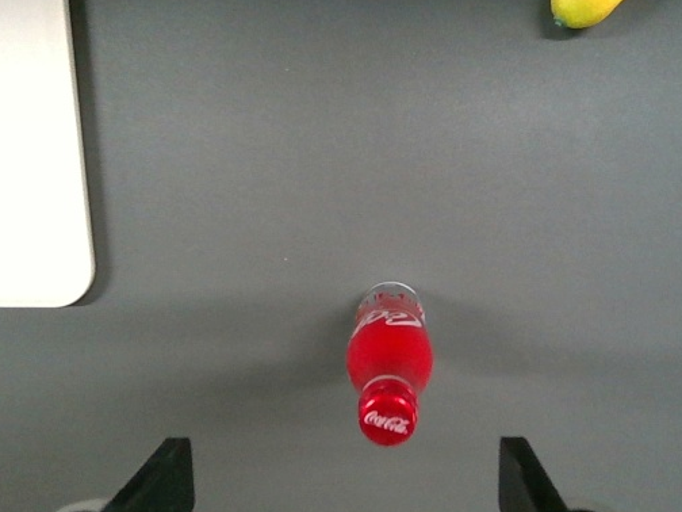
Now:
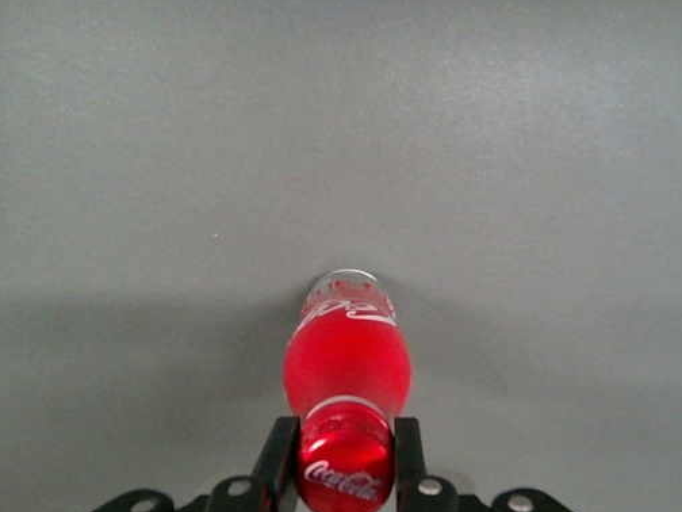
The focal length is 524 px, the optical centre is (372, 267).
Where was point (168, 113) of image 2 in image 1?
[243, 169]
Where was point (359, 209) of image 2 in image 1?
[395, 230]
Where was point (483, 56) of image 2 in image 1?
[485, 100]
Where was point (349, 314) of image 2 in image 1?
[388, 322]
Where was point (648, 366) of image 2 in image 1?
[644, 339]
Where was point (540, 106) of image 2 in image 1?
[535, 135]
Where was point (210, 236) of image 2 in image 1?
[281, 260]
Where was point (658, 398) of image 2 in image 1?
[655, 365]
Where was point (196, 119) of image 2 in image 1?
[265, 172]
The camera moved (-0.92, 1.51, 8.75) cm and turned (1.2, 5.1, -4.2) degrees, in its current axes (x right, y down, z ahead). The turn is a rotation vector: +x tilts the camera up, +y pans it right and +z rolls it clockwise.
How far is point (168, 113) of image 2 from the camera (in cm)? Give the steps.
In image 1: (243, 169)
Lens distortion: small
Corrected for the turn = (243, 169) rotated by (-1.2, -5.1, 4.2) degrees = (200, 167)
Shift in y = 167 - 113 = 54 px
Pixels from centre = 167 - 267 = -100 px
Depth = (focal length * move down - pixels from centre * move ahead) / shift = (524 * 1.51 - (-100) * 8.75) / 54 = (791.24 - (-875)) / 54 = 1666.24 / 54 = 30.9 cm
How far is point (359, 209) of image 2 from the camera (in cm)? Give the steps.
In image 1: (395, 230)
Lens distortion: small
Corrected for the turn = (395, 230) rotated by (-1.2, -5.1, 4.2) degrees = (351, 241)
Shift in y = 241 - 209 = 32 px
Pixels from centre = 241 - 267 = -26 px
Depth = (focal length * move down - pixels from centre * move ahead) / shift = (524 * 1.51 - (-26) * 8.75) / 32 = (791.24 - (-227.5)) / 32 = 1018.74 / 32 = 31.8 cm
